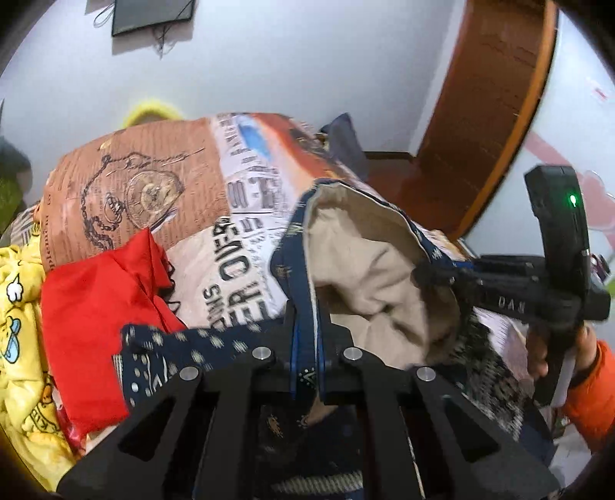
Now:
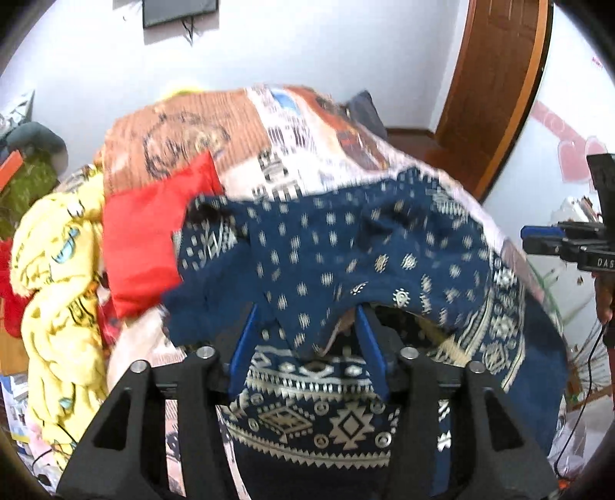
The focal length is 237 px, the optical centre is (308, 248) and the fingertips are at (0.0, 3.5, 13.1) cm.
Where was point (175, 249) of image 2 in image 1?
[117, 376]
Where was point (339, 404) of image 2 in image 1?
out of view
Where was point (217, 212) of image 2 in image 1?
[153, 351]
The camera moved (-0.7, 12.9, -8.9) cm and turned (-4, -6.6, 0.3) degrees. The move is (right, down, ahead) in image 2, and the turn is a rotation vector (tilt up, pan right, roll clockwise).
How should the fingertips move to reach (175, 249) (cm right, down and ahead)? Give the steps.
Match in image 1: (117, 376)
Lens distortion: too large to triangulate
Depth by eye ≈ 28.7 cm
Right of the camera ≈ -18.2 cm
Down from the camera ≈ 0.2 cm
Offset = (right, down, depth) − fingertips = (-18.2, 0.2, 28.7) − (0.0, 3.5, 13.1) = (-18.2, -3.3, 15.6) cm
Between the fingers? no
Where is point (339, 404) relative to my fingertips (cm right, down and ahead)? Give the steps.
Match in image 1: out of view, so can't triangulate
Depth by eye ≈ 15.7 cm
Right of the camera ≈ 2.5 cm
Down from the camera ≈ 12.4 cm
Offset = (right, down, depth) − fingertips = (2.5, 12.4, 15.7) − (0.0, 3.5, 13.1) = (2.5, 8.9, 2.6) cm
Between the fingers? no
